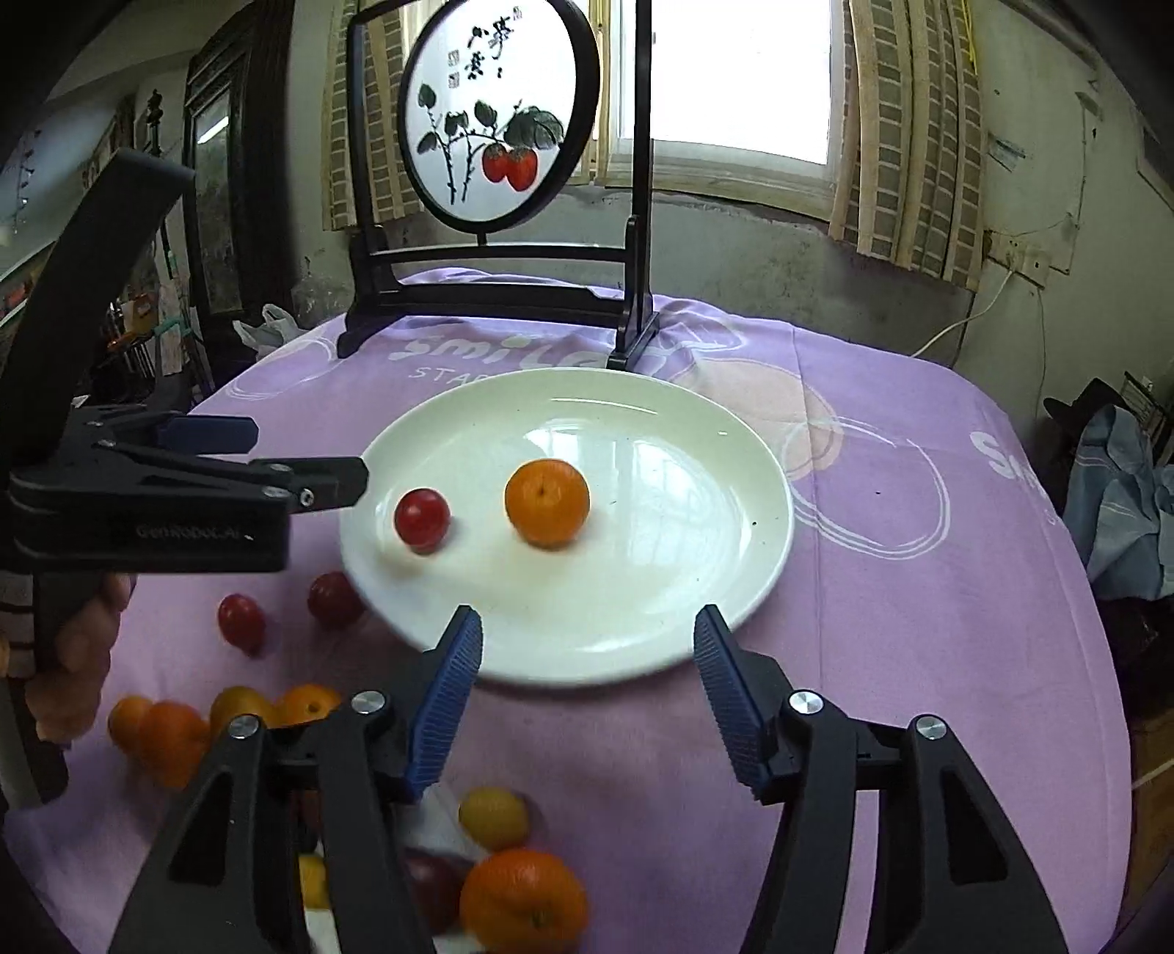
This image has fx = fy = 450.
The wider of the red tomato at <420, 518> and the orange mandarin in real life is the orange mandarin.
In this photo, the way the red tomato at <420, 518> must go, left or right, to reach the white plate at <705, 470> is right.
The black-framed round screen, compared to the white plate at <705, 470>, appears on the left side in the image.
